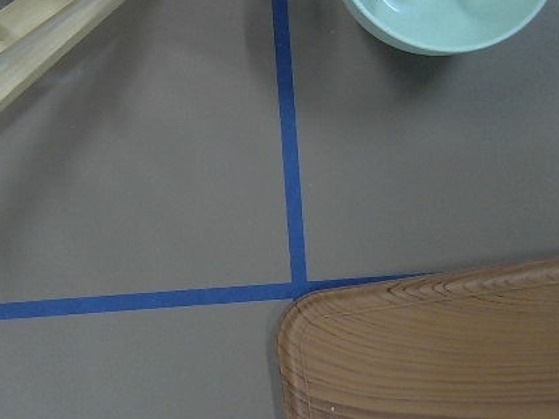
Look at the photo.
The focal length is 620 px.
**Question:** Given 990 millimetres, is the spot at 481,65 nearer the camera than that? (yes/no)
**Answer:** yes

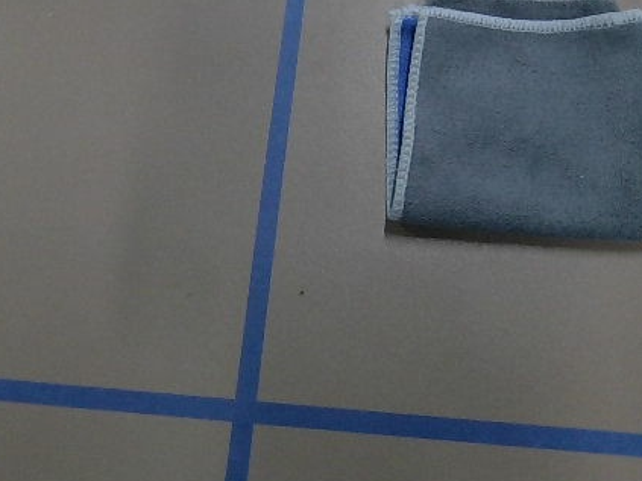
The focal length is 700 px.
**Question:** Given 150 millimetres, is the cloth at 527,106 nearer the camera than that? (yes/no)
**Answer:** no

